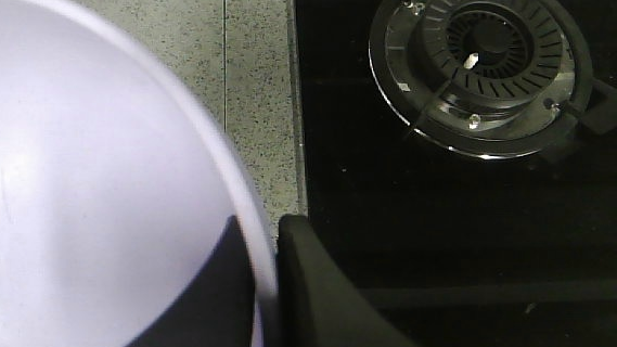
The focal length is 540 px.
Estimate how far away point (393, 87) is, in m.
0.421
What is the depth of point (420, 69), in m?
0.417
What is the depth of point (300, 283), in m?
0.087
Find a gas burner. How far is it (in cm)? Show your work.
Location: (480, 61)
Endpoints: (371, 31), (590, 92)
Span in pixels = √((590 − 371)² + (92 − 31)²) = 227 px
True span ≈ 17.3 cm
Depth = focal length × true span ÷ span in pixels = 540 × 17.3 ÷ 227 = 41.2 cm
